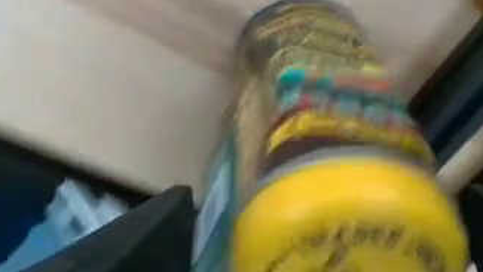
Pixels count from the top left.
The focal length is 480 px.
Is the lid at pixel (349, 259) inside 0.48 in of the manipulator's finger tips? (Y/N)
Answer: N
